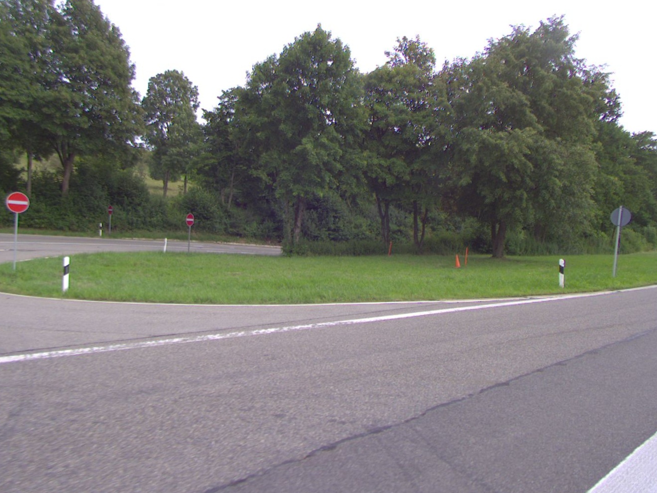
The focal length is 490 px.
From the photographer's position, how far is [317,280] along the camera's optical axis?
54.2 ft

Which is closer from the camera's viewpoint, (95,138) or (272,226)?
(95,138)

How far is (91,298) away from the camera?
12.4 metres

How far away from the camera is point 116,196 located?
41992mm

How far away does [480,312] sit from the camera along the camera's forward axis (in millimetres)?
10866

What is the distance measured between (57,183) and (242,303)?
33.8 m

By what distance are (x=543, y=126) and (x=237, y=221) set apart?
2983 centimetres

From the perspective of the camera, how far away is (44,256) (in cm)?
2270

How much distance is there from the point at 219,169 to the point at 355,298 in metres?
40.9

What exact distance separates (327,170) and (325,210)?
25.8 metres

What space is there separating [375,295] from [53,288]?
9.01 m

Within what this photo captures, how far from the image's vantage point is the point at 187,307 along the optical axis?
10861 mm

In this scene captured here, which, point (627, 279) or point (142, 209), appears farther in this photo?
point (142, 209)

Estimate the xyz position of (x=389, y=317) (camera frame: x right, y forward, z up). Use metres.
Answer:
(1.15, 9.69, -1.33)

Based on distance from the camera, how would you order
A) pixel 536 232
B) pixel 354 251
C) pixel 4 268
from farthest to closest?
pixel 536 232 > pixel 354 251 > pixel 4 268

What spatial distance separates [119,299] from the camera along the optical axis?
40.3 ft

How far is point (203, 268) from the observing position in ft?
70.8

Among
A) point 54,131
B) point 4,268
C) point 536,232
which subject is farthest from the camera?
point 536,232

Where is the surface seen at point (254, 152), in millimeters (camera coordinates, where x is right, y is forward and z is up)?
(-5354, 35152, 6493)

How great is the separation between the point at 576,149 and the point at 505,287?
17161 millimetres

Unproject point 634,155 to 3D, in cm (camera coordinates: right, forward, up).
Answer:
(2864, 4883, 826)

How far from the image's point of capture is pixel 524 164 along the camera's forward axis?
93.4ft

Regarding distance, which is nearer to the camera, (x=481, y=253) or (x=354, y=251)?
(x=354, y=251)
